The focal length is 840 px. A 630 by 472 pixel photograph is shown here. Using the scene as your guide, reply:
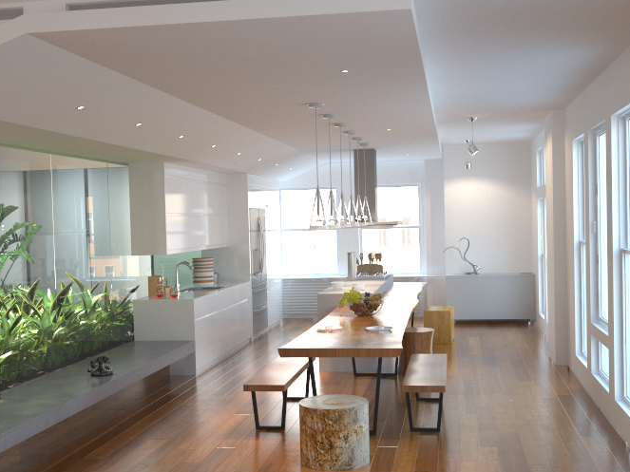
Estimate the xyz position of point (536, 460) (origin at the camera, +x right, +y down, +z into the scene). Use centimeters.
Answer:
(145, 147, 549)

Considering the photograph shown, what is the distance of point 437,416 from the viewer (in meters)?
6.78

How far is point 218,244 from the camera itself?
1096 centimetres

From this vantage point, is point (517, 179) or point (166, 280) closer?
point (166, 280)

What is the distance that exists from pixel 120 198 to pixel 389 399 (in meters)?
3.51

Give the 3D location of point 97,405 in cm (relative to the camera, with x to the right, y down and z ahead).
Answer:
(-185, 145, 716)

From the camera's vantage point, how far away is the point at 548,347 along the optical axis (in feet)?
31.4

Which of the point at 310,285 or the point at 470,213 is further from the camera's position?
the point at 310,285

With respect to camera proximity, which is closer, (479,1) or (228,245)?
(479,1)

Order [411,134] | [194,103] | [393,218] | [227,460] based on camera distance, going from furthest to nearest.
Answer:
[393,218]
[411,134]
[194,103]
[227,460]

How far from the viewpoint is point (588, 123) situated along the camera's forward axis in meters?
7.27

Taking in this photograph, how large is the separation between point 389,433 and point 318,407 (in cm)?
108

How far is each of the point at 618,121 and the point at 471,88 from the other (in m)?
1.42

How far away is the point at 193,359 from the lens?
29.3ft

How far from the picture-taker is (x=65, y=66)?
463 centimetres

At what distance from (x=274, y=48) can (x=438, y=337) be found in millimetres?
6779

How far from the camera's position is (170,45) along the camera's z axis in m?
4.33

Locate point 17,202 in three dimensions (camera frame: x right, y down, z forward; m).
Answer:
(-2.36, -0.26, 6.72)

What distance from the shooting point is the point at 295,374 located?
6712mm

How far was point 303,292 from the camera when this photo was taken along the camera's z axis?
13.9m

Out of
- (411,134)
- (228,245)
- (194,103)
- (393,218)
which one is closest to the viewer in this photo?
(194,103)

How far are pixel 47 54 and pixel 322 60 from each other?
1497 mm

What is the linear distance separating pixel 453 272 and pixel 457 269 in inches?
2.9
